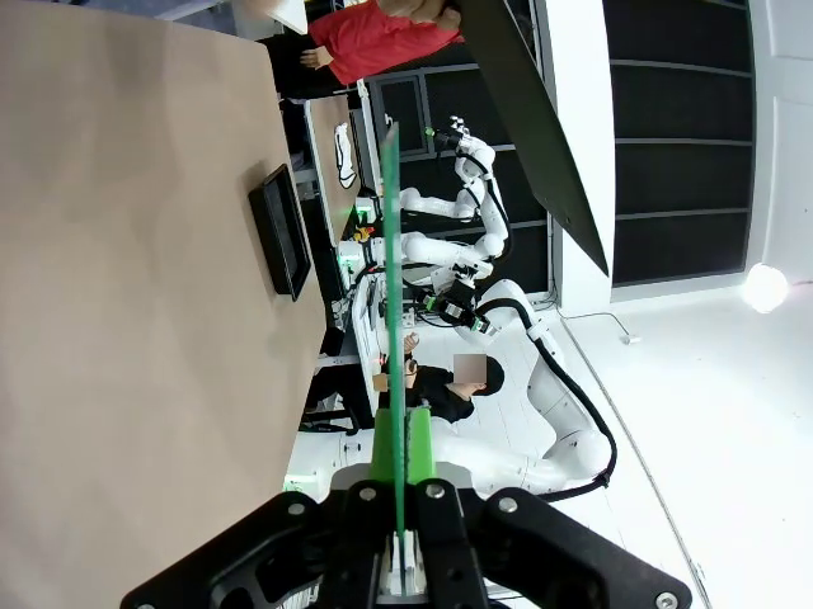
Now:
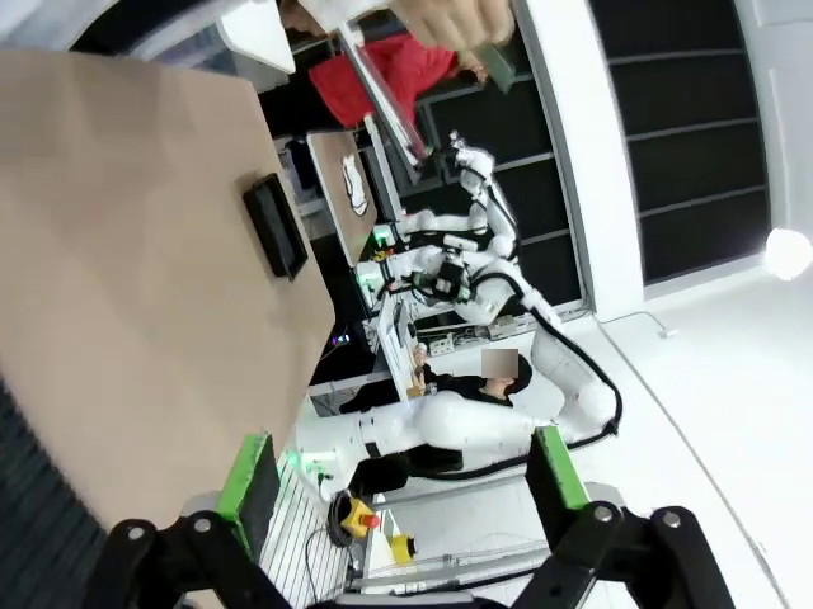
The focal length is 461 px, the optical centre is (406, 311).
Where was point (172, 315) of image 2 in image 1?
[168, 383]
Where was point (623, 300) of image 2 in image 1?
[589, 299]
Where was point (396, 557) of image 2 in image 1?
hidden
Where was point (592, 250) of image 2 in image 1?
[566, 245]
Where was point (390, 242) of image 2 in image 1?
[371, 218]
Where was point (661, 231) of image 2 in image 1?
[636, 236]
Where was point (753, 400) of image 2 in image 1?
[708, 420]
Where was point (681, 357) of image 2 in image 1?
[641, 365]
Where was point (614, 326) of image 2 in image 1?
[577, 323]
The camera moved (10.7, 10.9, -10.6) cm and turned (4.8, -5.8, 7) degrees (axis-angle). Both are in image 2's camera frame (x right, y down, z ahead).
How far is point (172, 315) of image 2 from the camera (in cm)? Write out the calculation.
Same point in image 1: (168, 383)
Lens distortion: too large to triangulate
Depth by eye: about 47.1 cm
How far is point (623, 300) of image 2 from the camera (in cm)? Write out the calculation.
Same point in image 1: (589, 299)
Lens distortion: too large to triangulate
Depth by eye: about 501.8 cm
